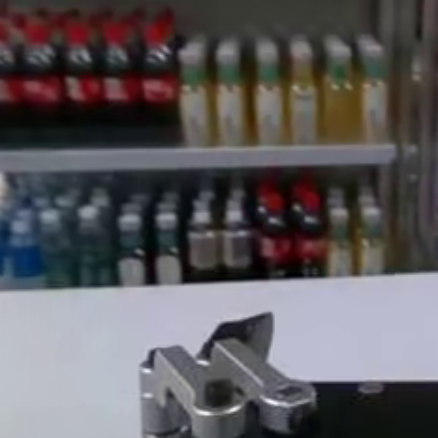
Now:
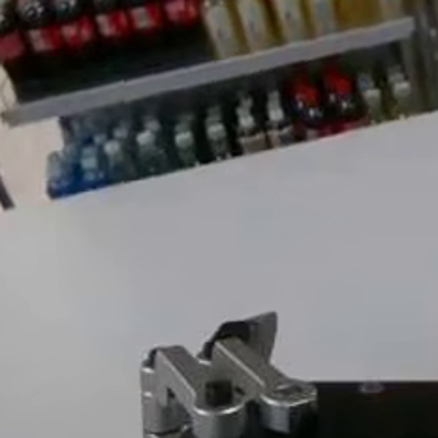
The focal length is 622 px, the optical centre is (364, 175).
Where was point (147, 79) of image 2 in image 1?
[104, 153]
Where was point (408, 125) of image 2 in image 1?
[371, 281]
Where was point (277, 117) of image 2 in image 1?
[235, 218]
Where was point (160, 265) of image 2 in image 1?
[29, 418]
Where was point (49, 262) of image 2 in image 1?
out of view
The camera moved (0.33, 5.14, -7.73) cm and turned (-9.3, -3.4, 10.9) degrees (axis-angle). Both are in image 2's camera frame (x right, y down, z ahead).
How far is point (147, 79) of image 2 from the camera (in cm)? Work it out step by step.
In image 1: (104, 153)
Lens distortion: small
Corrected for the turn = (104, 153) rotated by (9.3, 3.4, -10.9) degrees = (134, 99)
Shift in y = 99 - 79 = 20 px
Pixels from centre = 99 - 175 = -76 px
Depth = (focal length × move down - pixels from centre × move ahead) / shift = (622 × 5.14 - (-76) × (-7.73)) / 20 = (3197.08 - 587.48) / 20 = 2609.6 / 20 = 130.5 cm
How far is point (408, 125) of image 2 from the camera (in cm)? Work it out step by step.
In image 1: (371, 281)
Lens distortion: small
Corrected for the turn = (371, 281) rotated by (9.3, 3.4, -10.9) degrees = (418, 173)
Shift in y = 173 - 125 = 48 px
Pixels from centre = 173 - 175 = -2 px
Depth = (focal length × move down - pixels from centre × move ahead) / shift = (622 × 5.14 - (-2) × (-7.73)) / 48 = (3197.08 - 15.46) / 48 = 3181.62 / 48 = 66.3 cm
